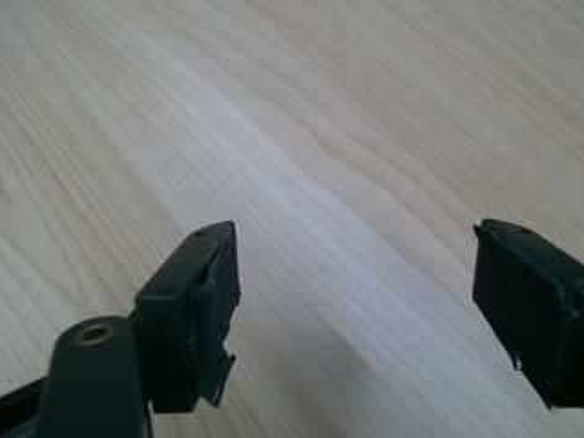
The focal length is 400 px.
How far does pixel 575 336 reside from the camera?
0.06 meters

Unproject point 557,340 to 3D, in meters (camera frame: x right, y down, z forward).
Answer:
(0.046, 0.021, 0.065)

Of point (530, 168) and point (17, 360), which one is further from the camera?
point (530, 168)

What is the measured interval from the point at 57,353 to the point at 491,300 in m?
0.09

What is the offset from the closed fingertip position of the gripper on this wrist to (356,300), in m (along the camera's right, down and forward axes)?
(0.006, 0.023, 0.032)

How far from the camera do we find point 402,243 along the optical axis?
158 mm

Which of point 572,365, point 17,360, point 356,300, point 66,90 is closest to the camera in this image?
point 572,365

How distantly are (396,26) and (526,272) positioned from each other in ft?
0.63

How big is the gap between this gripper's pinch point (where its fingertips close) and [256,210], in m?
0.05

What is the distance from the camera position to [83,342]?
0.216ft

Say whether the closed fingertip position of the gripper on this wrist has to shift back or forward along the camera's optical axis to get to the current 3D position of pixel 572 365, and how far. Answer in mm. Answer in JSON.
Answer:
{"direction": "back", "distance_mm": 46}

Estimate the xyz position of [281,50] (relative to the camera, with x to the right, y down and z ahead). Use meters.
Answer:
(-0.005, -0.084, 0.198)

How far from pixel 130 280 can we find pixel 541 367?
0.12 metres

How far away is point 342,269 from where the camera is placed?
0.15 m

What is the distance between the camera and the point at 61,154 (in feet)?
0.50

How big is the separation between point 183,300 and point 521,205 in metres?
0.17

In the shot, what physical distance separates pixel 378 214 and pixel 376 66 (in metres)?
0.09

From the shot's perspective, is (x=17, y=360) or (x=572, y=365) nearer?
(x=572, y=365)

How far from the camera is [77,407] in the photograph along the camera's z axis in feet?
0.17

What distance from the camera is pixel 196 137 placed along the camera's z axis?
16.4cm

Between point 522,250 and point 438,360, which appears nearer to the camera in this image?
point 522,250

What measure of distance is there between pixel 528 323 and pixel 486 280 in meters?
0.02

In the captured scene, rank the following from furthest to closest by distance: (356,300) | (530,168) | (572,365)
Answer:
(530,168), (356,300), (572,365)

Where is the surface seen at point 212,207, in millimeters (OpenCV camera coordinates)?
(-29, -4, 151)

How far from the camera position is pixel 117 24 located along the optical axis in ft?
0.61

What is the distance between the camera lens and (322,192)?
16.2 centimetres

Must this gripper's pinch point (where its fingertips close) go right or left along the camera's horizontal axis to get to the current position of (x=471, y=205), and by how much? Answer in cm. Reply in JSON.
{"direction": "right", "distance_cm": 6.3}
